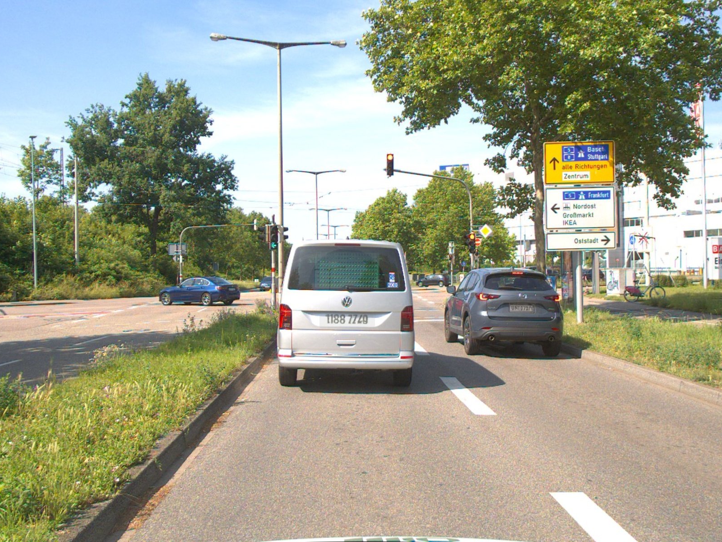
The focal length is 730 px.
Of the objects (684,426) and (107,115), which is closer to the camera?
(684,426)

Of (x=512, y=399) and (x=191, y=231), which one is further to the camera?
(x=191, y=231)

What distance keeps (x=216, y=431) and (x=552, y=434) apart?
3301 mm

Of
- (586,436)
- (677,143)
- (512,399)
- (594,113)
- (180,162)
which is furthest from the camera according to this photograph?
(180,162)

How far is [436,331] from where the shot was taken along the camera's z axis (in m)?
20.1

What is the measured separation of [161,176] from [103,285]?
2555 cm

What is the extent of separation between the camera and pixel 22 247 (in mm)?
50130

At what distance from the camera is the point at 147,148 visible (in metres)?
74.0

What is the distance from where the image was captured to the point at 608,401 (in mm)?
9016

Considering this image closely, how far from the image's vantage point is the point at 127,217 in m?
76.8

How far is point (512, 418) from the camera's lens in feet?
25.7

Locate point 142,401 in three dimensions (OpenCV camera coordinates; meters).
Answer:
(-2.14, 1.22, 7.14)

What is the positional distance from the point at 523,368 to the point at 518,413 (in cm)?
411

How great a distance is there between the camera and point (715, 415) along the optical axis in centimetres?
823

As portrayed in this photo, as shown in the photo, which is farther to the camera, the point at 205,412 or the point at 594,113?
the point at 594,113

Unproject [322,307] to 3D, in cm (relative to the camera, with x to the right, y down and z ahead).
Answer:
(-48, 44, 917)

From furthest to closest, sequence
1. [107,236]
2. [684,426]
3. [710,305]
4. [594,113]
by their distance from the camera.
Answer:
[107,236] > [710,305] > [594,113] > [684,426]

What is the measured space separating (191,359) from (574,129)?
57.0 ft

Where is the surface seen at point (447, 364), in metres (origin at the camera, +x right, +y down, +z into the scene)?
(1.48, 1.52, 12.49)

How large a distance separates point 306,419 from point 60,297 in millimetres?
44799

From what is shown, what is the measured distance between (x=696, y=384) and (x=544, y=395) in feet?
7.06

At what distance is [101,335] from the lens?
802 inches

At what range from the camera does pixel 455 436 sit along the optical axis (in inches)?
277
